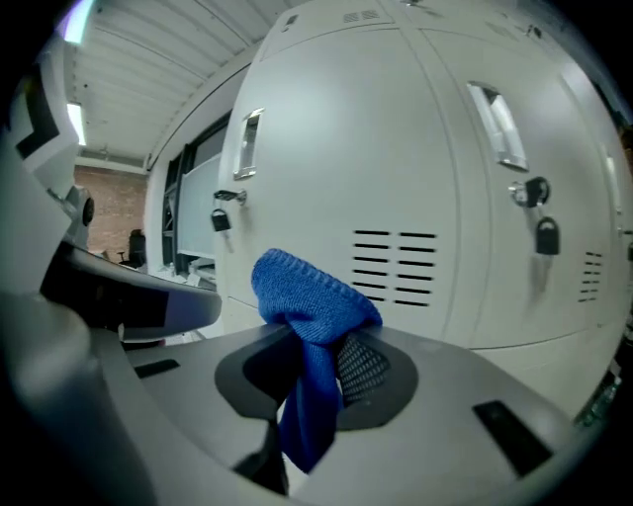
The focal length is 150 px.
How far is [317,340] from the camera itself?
0.076 metres

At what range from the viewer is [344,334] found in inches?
3.08

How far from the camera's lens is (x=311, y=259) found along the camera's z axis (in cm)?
13.7

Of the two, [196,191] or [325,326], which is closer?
[325,326]

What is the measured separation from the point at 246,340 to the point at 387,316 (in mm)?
107

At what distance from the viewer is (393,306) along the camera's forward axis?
0.111 meters

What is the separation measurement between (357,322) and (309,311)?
29mm

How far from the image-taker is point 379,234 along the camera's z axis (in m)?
0.113

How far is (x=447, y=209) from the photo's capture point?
0.297ft

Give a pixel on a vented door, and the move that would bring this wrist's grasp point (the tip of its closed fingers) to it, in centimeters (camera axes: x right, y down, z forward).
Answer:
(396, 266), offset (6.8, -3.9, 0.2)

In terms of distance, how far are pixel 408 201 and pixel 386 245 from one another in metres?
0.039

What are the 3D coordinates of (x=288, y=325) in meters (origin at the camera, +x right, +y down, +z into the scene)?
(-0.019, 0.049, 0.087)

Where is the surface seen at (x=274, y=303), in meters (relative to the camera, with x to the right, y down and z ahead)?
(-0.027, 0.034, 0.088)

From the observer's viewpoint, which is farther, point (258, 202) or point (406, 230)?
point (258, 202)

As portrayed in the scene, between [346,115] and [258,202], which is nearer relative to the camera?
[346,115]

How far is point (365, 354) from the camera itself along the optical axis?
0.208 ft

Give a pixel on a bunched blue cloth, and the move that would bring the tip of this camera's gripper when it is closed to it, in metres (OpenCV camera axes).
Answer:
(312,306), offset (0.003, -0.021, -0.028)

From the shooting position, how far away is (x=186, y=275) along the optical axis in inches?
72.33

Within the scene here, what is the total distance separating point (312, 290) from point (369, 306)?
37mm
